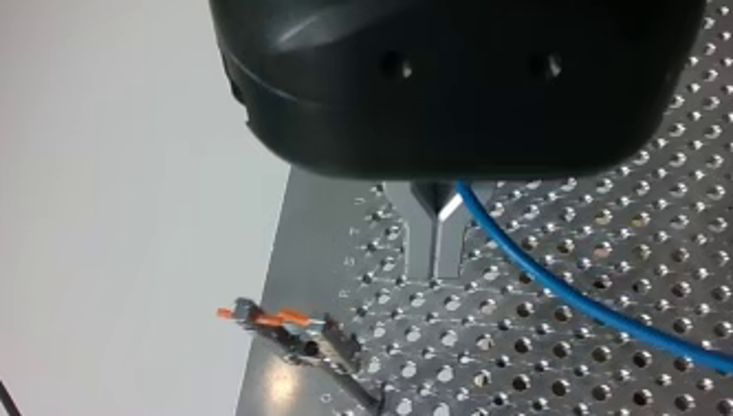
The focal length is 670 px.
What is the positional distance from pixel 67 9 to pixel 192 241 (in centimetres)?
24.1

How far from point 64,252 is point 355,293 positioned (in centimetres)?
19.6

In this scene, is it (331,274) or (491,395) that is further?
(331,274)

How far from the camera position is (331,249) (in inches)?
15.75

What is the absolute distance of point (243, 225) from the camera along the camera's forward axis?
1.383 ft

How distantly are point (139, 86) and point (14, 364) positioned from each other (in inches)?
8.01

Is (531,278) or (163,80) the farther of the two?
(163,80)

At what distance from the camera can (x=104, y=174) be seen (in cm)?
45.8

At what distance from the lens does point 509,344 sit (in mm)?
356

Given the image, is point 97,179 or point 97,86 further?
point 97,86

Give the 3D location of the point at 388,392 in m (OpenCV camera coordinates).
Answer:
(0.012, 0.100, 0.357)

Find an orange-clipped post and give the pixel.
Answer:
(296, 335)

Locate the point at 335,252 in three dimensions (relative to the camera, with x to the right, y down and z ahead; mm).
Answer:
(-18, 26, 398)

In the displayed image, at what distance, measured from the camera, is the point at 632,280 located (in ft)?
1.181

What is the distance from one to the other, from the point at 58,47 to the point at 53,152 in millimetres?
95

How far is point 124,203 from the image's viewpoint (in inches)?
17.51

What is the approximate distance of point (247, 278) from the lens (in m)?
0.405

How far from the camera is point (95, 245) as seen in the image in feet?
1.426
